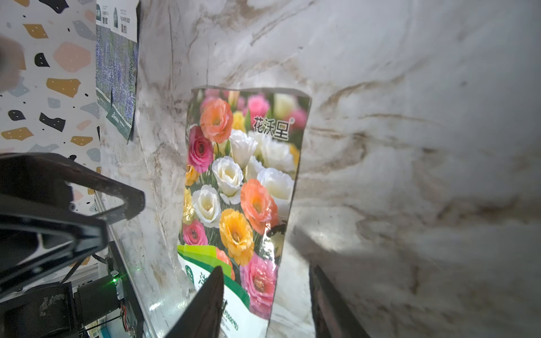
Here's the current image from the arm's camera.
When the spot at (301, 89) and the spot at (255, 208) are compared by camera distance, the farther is the spot at (255, 208).
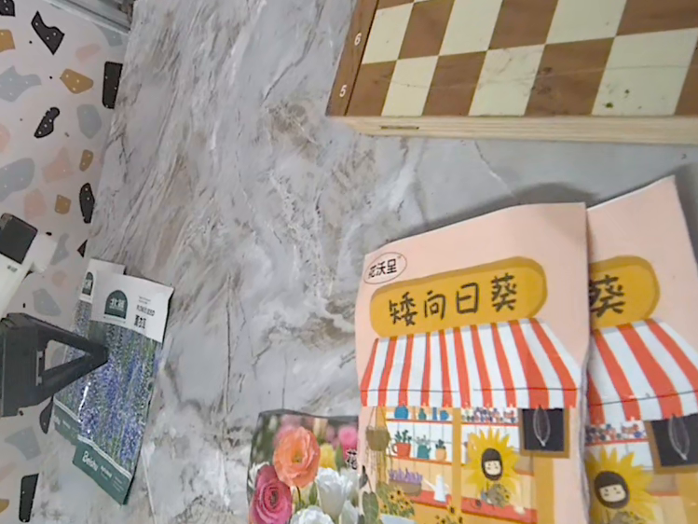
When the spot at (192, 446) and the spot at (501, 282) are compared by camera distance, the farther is the spot at (192, 446).
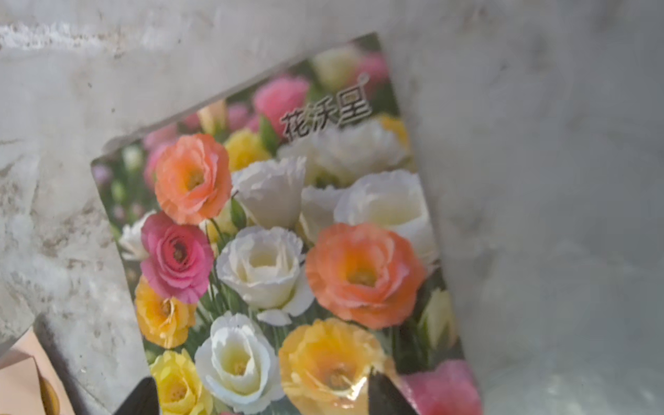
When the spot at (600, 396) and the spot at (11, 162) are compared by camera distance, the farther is the spot at (11, 162).
